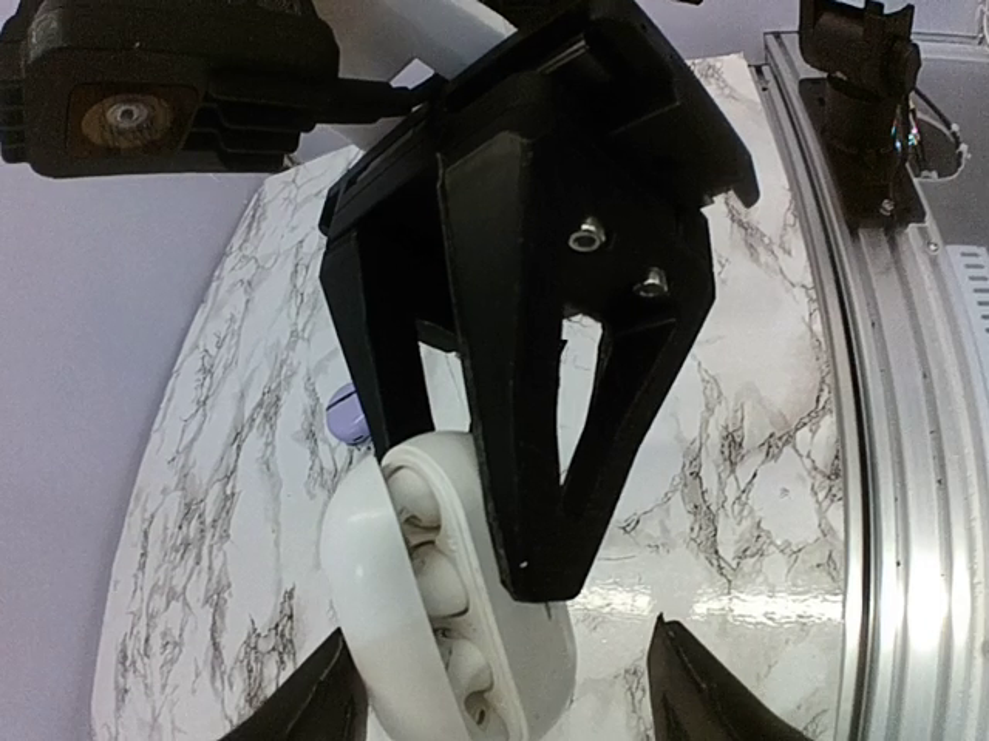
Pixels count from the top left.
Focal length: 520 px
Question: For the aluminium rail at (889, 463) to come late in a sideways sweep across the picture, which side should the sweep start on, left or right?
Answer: left

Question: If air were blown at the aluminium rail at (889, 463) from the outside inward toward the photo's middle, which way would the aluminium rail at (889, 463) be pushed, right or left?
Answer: left

